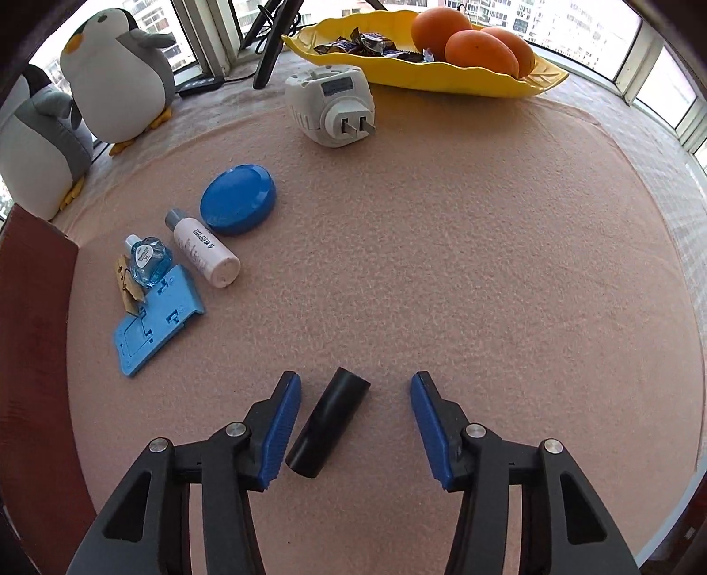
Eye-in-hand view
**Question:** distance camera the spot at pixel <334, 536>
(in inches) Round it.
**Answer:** 4 in

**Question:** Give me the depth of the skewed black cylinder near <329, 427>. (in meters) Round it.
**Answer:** 0.11 m

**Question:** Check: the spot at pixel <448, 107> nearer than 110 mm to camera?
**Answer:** Nope

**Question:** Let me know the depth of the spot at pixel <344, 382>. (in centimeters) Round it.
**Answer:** 11 cm

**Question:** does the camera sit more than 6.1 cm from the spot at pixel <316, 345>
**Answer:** Yep

